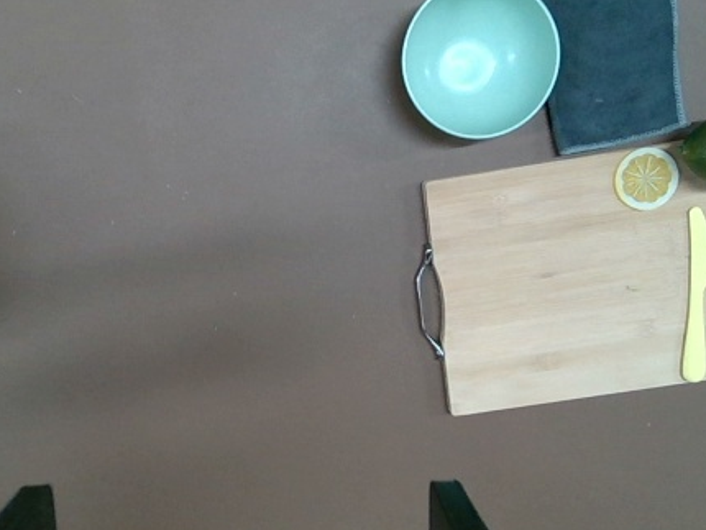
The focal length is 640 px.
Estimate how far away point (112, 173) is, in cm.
60.5
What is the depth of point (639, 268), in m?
0.604
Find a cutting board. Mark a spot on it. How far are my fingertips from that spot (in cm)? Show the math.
Where the fingertips would meet: at (244, 492), depth ≈ 16.4 cm
Cutting board: at (562, 279), depth ≈ 60.7 cm
Ahead = object depth - fingertip depth = 60.7 - 16.4 = 44.3 cm
Right of the fingertips ≈ 27.6 cm
Down from the fingertips ≈ -4.2 cm
Straight-line distance = sqrt(ahead^2 + right^2 + down^2) = sqrt(44.3^2 + 27.6^2 + (-4.2)^2) = 52.4 cm
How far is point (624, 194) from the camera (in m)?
0.589
